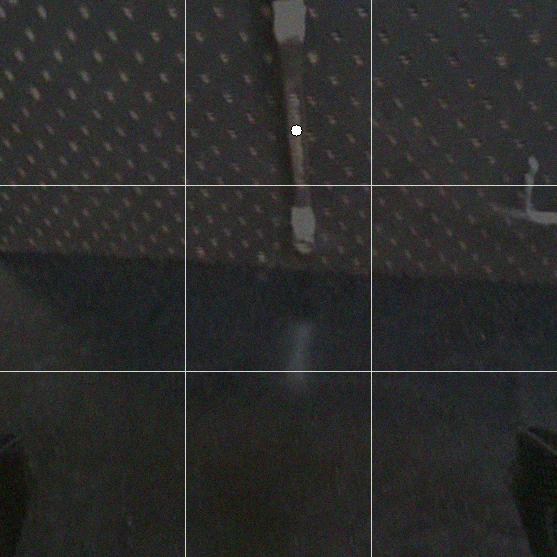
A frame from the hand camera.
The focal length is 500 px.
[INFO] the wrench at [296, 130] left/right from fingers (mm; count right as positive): +7
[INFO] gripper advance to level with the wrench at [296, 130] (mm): 258
